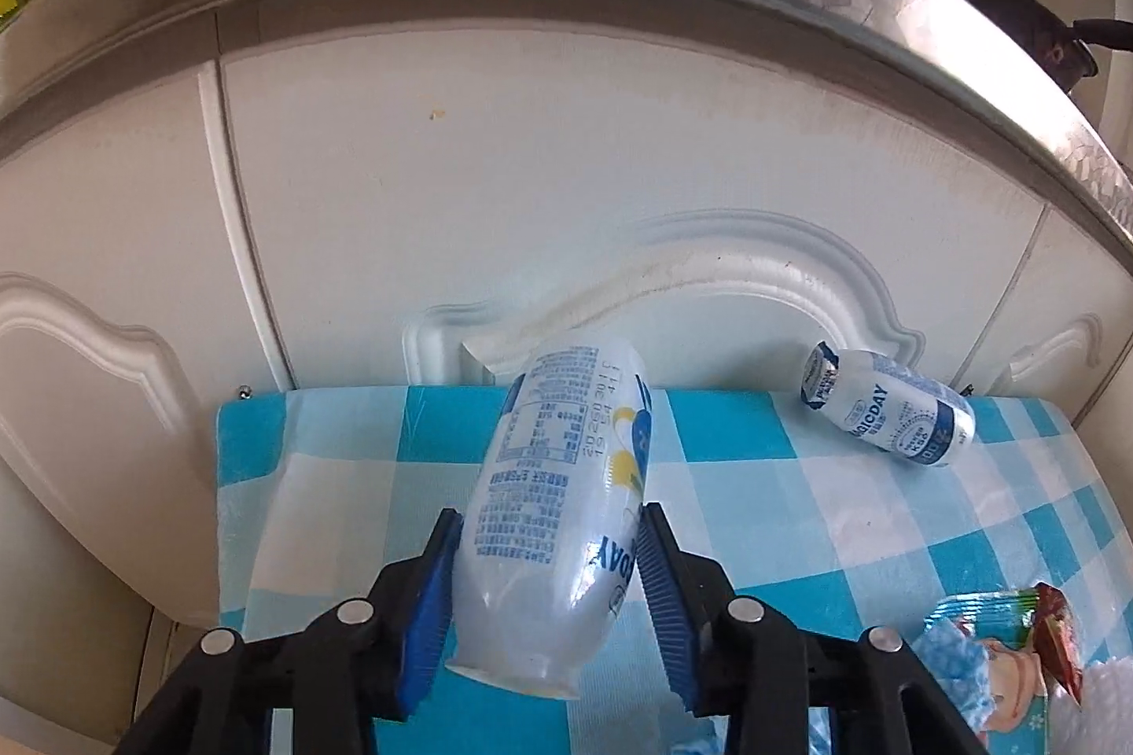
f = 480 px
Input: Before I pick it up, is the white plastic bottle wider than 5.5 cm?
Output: No
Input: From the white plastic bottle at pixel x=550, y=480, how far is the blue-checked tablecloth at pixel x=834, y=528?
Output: 13.9 cm
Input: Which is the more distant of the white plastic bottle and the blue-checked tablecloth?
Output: The blue-checked tablecloth
